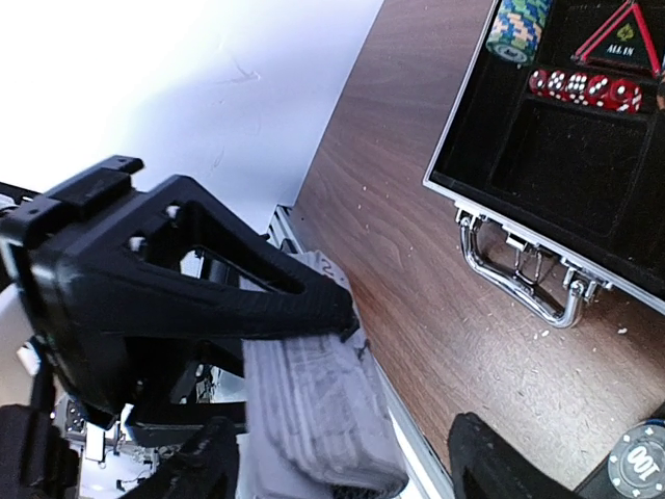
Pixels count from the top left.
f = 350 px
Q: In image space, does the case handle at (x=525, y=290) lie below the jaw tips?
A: no
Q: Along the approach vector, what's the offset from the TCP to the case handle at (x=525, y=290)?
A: 10.8 centimeters
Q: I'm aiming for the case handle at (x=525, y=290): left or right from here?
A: right
